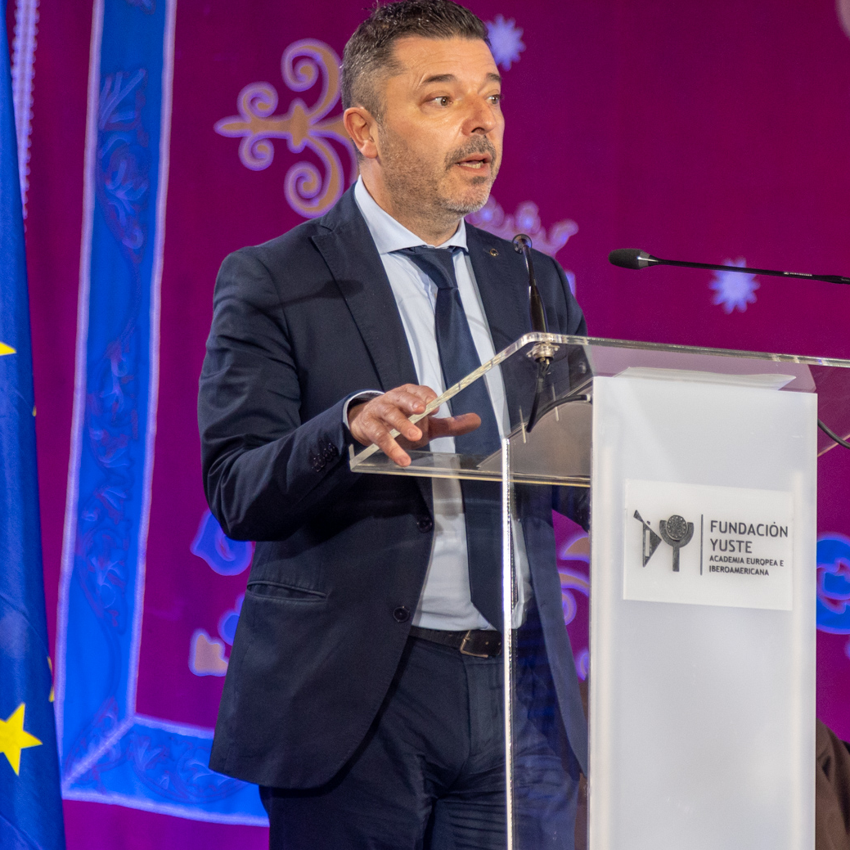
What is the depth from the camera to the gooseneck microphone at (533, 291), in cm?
744.4
